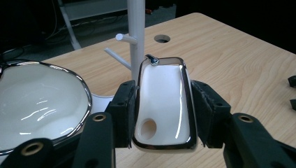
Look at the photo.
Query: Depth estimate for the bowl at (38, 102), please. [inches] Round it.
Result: 9 in.
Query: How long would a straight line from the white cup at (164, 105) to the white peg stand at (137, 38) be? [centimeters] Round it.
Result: 12 cm.
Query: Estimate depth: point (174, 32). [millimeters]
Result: 492 mm.
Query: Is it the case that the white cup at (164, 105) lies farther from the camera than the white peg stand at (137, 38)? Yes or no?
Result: No.
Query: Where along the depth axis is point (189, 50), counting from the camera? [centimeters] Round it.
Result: 42 cm.
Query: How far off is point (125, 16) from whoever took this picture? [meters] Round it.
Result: 2.15 m.
